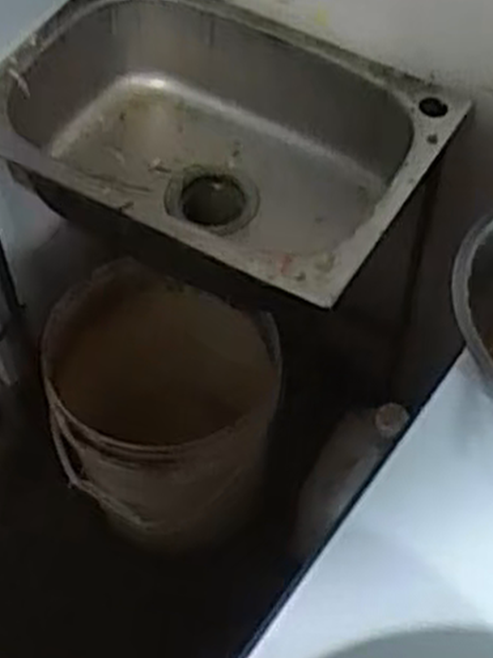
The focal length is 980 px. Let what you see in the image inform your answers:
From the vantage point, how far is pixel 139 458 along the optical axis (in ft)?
3.823

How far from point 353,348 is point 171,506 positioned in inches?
14.03

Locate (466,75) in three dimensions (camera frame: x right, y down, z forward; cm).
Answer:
(23.5, -26.9, 106.6)

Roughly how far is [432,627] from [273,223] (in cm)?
65.6

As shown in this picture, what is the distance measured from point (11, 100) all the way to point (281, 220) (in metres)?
0.334

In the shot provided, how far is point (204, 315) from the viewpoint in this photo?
136.1cm

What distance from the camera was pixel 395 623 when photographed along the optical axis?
2.012ft

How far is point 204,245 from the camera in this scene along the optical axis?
92.7 centimetres

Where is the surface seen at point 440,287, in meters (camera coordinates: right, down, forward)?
(0.259, -0.054, 1.312)

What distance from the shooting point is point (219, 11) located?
1103 mm

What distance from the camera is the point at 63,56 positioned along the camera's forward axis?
1083 mm

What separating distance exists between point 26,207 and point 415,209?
476 millimetres

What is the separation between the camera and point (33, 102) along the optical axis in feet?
3.482

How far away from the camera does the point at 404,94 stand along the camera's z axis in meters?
1.058

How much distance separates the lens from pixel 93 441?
1.179 m

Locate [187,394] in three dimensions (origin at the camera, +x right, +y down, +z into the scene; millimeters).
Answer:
(-86, 98, 1441)
